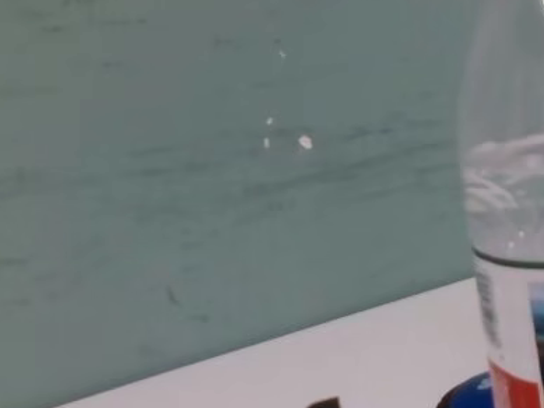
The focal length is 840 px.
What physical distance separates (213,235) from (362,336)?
11.4cm

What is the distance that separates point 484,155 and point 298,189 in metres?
0.314

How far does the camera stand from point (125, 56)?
0.495 metres

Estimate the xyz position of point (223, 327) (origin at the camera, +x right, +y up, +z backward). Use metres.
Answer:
(-0.032, -0.080, -0.541)

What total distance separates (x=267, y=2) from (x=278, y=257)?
0.529ft

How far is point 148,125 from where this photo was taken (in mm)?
505

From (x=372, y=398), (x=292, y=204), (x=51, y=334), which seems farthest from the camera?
(x=292, y=204)

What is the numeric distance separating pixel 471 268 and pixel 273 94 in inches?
7.84

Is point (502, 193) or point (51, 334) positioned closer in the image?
point (502, 193)

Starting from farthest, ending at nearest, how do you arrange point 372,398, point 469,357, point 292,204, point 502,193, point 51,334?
point 292,204
point 51,334
point 469,357
point 372,398
point 502,193

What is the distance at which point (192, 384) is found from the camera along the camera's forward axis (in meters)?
0.503

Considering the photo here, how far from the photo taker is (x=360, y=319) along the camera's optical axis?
0.558m

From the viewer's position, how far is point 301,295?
0.557 metres

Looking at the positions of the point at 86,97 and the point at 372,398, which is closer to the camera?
the point at 372,398

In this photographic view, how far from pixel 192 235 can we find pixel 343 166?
4.32 inches

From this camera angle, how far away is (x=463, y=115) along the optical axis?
0.244 metres

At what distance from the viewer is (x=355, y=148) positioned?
1.817 ft

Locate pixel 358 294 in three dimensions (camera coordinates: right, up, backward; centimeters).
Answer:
(5.9, -6.2, -57.1)

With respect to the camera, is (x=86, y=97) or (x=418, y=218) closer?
(x=86, y=97)

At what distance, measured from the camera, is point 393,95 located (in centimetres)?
55.7

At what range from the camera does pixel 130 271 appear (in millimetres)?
515

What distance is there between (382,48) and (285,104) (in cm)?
7.6

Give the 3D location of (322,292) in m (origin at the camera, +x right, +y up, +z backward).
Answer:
(0.034, -0.060, -0.562)
